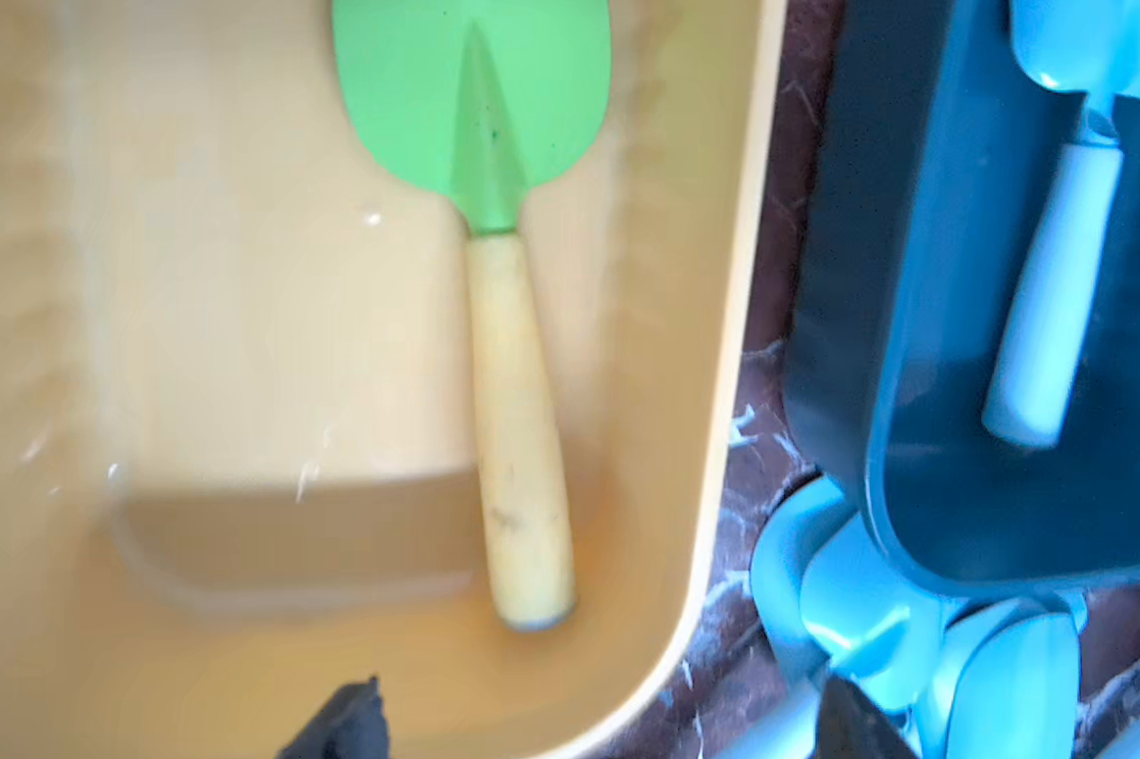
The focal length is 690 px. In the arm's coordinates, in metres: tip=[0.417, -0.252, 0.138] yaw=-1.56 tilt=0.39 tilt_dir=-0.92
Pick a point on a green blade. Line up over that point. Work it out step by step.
Green blade: at (474, 50)
Where the gripper would land: (483, 441)
Gap right in the picture ~ 0.004 m
Gap up in the picture ~ 0.095 m
Picture right, in the arm's axes = (cos(yaw), sin(yaw)) = (cos(-1.56), sin(-1.56)) = (0.011, -1.000)
Picture up, in the arm's axes = (-sin(yaw), cos(yaw)) = (1.000, 0.011)
Move = gap right * picture right + gap up * picture up = 0.004 * (0.011, -1.000) + 0.095 * (1.000, 0.011) = (0.095, -0.003) m
Goal = tip + move = (0.417, -0.252) + (0.095, -0.003) = (0.512, -0.255) m
Length of the move = sqrt(0.095**2 + (-0.003)**2) = 0.095 m
Lined up to begin with (within 0.02 m)? 0.095 >= 0.02, so no
